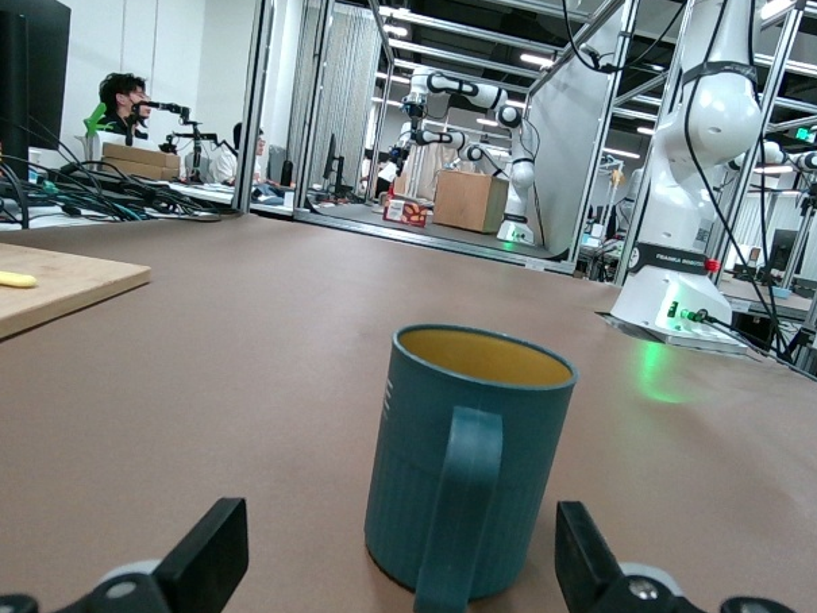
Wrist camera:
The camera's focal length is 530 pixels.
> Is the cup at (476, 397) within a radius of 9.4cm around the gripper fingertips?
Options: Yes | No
Yes
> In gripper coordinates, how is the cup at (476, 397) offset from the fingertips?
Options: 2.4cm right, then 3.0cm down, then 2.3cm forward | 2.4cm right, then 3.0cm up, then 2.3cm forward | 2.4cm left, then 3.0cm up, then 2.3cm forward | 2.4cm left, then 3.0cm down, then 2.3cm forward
2.4cm right, then 3.0cm up, then 2.3cm forward
